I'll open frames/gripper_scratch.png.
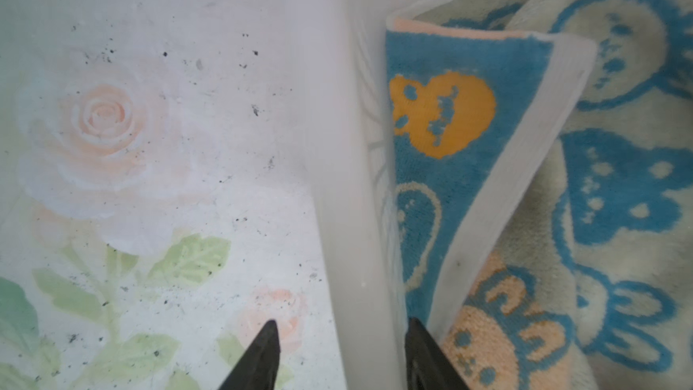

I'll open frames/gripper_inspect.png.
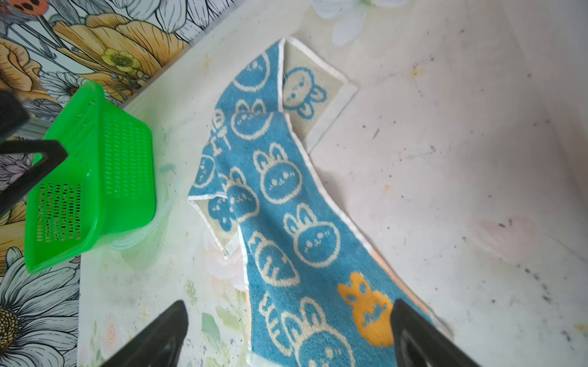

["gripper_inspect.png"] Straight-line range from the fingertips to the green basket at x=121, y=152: 38.6 centimeters.
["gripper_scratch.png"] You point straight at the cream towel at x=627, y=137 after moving 12.5 centimeters right and 5.2 centimeters up.
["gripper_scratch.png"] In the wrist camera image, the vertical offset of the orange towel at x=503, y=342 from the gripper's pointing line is 2.2 centimeters down.
